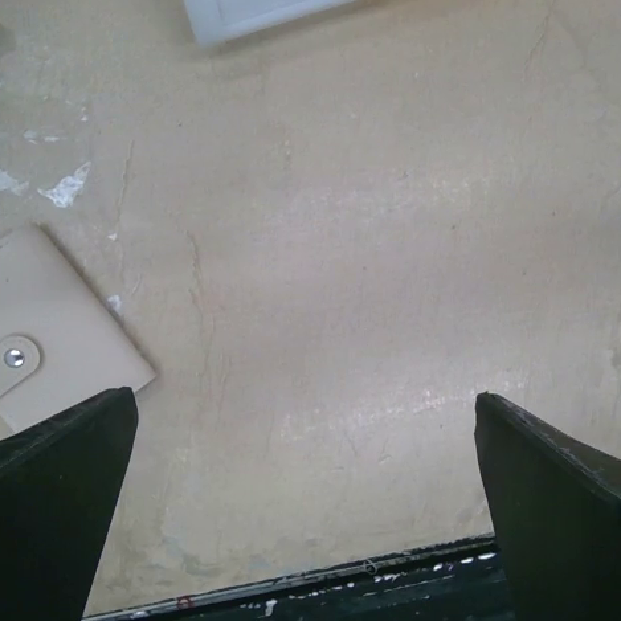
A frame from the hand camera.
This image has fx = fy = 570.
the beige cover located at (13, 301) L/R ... Left
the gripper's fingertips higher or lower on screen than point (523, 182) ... Lower
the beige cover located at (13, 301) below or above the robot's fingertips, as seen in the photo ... Above
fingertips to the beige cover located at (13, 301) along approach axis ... 4.8 inches
